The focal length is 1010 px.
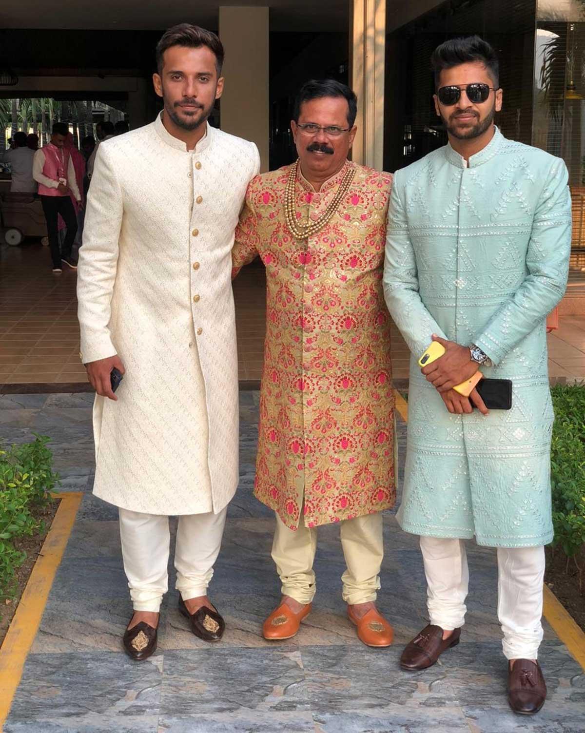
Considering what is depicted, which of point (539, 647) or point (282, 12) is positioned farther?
point (282, 12)

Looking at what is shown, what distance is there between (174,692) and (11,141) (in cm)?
1906

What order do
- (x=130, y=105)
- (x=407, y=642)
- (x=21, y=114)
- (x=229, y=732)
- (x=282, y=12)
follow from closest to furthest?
(x=229, y=732) < (x=407, y=642) < (x=282, y=12) < (x=130, y=105) < (x=21, y=114)

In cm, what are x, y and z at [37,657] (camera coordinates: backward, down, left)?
(-296, 85, 75)

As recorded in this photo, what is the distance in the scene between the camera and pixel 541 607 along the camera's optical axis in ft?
9.10

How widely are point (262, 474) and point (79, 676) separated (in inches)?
31.7

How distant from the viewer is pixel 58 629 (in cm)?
314

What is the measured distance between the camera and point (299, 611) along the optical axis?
10.3 feet

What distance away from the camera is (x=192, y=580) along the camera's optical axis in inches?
125

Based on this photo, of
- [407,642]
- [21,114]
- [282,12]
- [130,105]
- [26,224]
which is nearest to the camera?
[407,642]

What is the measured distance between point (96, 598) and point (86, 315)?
3.36ft

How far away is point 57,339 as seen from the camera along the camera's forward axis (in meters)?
7.84

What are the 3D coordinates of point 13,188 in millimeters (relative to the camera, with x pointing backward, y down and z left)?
(-14695, -2587, 4057)

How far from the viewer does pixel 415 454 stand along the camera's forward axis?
285 cm

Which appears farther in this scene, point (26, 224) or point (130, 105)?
point (130, 105)

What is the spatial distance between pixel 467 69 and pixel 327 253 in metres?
0.62

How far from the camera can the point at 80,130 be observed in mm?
29391

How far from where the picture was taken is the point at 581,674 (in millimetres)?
2854

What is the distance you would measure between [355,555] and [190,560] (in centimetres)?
52

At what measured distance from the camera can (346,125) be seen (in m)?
2.79

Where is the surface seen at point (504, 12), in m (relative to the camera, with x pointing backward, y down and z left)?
(-9.08, -3.19, -1.91)

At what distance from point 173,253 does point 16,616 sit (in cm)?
130
